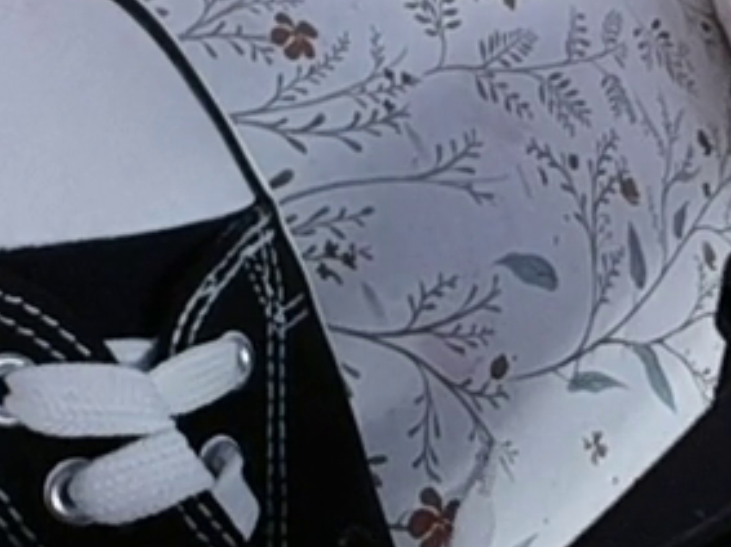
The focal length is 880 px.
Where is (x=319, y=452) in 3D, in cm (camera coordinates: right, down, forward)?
(-0.8, 3.1, 15.0)

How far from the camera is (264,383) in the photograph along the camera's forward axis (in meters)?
0.143

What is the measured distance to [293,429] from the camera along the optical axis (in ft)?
0.482

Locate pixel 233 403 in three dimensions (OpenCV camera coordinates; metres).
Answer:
(-0.021, 0.020, 0.137)

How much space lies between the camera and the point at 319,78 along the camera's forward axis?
0.214m

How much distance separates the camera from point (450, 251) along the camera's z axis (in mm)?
229

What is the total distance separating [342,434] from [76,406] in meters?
0.060

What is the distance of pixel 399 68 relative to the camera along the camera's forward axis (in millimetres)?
236

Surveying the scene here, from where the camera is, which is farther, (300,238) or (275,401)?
(300,238)

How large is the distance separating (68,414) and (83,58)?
0.055 meters

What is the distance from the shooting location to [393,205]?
0.722ft

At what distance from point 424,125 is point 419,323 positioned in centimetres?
5.7

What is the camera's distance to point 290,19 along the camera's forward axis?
21.4 cm

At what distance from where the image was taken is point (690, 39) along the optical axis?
1.238 feet

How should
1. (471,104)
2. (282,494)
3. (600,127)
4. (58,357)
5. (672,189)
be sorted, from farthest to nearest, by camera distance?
1. (672,189)
2. (600,127)
3. (471,104)
4. (282,494)
5. (58,357)

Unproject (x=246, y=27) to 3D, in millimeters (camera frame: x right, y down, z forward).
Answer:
(-29, -59, 203)

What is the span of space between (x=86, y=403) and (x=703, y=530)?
8.1 centimetres

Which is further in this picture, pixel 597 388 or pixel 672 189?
pixel 672 189

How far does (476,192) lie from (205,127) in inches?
4.43

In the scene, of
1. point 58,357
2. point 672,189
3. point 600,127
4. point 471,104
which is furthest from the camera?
point 672,189

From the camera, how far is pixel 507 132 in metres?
0.260

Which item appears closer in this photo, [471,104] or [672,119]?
[471,104]
